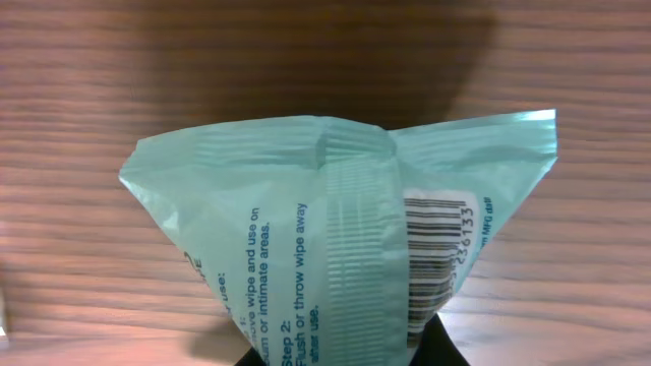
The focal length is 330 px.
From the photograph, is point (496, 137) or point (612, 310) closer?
point (496, 137)

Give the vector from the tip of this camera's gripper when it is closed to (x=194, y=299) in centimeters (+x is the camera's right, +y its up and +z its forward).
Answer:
(-4.3, -0.5, 1.5)

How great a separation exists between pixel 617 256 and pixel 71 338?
18.7cm

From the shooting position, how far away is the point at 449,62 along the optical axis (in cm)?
8.0

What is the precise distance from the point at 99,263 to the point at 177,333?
0.060 meters

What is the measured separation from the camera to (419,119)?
0.085m

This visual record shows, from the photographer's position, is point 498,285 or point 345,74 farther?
point 498,285

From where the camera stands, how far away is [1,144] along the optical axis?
0.291 feet

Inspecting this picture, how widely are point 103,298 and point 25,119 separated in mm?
60

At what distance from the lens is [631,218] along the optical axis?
0.097 meters

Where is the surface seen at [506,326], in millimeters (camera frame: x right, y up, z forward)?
(36, -29, 67)

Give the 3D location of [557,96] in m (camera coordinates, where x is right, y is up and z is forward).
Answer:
(0.059, 0.022, 0.083)

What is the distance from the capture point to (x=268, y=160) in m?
0.075

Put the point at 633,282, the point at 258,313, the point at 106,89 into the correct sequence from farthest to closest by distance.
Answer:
the point at 633,282 > the point at 106,89 > the point at 258,313

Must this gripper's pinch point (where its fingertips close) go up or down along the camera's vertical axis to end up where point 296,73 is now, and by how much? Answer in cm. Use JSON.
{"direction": "up", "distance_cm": 6.1}

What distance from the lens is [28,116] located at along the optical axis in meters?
0.086

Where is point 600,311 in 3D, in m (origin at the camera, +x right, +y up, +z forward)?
(0.093, -0.044, 0.112)

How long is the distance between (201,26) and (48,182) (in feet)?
0.209

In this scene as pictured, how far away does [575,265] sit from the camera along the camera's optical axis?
0.104 meters

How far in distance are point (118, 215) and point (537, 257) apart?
0.423ft

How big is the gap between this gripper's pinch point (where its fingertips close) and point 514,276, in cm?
6.2

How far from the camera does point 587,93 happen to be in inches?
3.27

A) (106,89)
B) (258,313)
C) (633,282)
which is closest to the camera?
(258,313)

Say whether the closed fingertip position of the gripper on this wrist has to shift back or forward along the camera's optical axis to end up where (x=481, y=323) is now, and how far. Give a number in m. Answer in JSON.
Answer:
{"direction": "back", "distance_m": 0.022}

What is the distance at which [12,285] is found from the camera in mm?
107

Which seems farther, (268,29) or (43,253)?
(43,253)

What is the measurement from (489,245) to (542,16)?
0.207 ft
